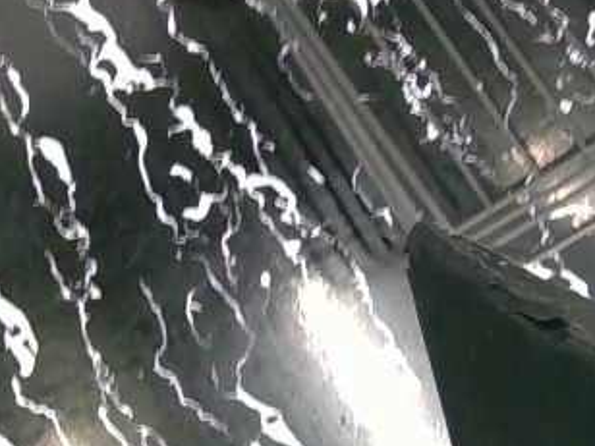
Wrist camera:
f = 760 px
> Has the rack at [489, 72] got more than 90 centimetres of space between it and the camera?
No
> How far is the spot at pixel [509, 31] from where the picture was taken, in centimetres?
The spot at pixel [509, 31] is at a depth of 42.3 centimetres.
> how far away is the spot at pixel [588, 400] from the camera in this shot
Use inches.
The spot at pixel [588, 400] lies at roughly 3.6 inches from the camera.
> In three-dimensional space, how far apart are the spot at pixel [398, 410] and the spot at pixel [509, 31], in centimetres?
The estimated distance from the spot at pixel [509, 31] to the spot at pixel [398, 410] is 21.1 centimetres.
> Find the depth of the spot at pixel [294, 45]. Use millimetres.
The distance from the camera to the spot at pixel [294, 45] is 397 millimetres.
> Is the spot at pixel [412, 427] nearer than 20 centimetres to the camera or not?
No
